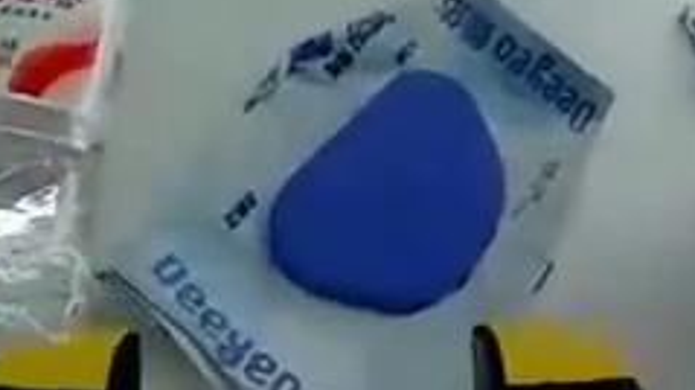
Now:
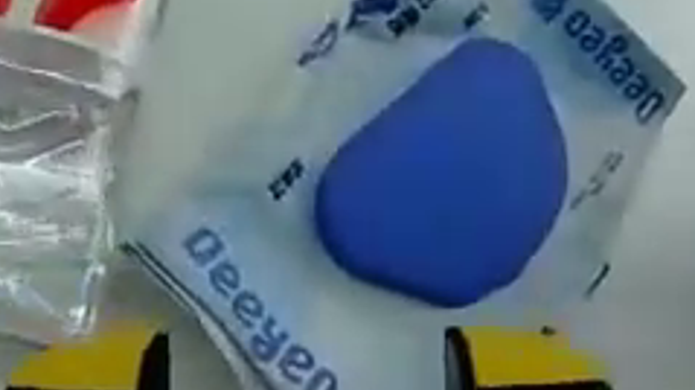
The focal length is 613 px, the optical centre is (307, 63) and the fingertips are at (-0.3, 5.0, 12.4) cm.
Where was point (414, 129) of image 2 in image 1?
[355, 157]
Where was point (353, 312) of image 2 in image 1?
[310, 323]
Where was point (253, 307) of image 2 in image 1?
[217, 321]
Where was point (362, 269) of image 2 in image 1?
[315, 284]
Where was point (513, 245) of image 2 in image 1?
[457, 254]
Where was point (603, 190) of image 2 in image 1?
[543, 196]
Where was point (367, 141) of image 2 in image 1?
[312, 171]
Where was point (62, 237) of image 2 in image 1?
[45, 270]
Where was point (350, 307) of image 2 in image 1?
[307, 318]
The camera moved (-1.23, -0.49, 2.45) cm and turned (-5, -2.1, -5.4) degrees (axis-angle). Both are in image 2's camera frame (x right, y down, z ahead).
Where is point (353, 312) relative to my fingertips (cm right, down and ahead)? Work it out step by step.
Same point in image 1: (310, 323)
Lens distortion: noticeable, but triangulation still works here
With the camera's turn undone = (310, 323) rotated by (5, 2.1, 5.4) degrees = (311, 262)
Parallax in y = 262 - 312 = -50 px
Pixels from centre = 262 - 63 = 199 px
Depth = (focal length * move down - pixels from centre * move ahead) / parallax = (613 * (-0.49) - 199 * 2.45) / (-50) = (-300.37 - 487.55) / (-50) = -787.92 / (-50) = 15.8 cm
Right of the camera: about 1.3 cm
Down from the camera: about 6.8 cm
From the fingertips = (right, down, depth) - fingertips = (1.3, 6.8, 15.8) - (-0.3, 5.0, 12.4) = (1.6, 1.8, 3.4) cm
Between the fingers? no
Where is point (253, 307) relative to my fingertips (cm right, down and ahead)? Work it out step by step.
Same point in image 1: (217, 321)
Lens distortion: too large to triangulate
Depth: about 14.6 cm
Right of the camera: about -1.4 cm
Down from the camera: about 6.2 cm
From the fingertips = (right, down, depth) - fingertips = (-1.4, 6.2, 14.6) - (-0.3, 5.0, 12.4) = (-1.1, 1.2, 2.2) cm
Between the fingers? no
